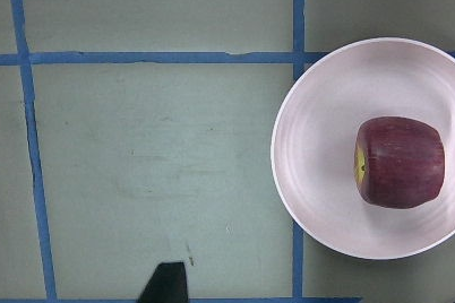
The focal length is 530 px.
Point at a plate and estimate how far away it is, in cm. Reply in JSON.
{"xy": [322, 192], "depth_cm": 48.8}
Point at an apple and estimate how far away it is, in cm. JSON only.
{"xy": [398, 161], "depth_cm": 40.3}
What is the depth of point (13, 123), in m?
0.47
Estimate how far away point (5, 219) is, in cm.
49.6
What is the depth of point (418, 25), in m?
0.46
